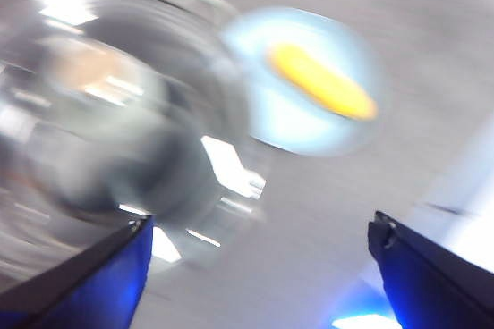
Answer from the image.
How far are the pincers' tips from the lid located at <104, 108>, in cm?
Approx. 20.2 cm

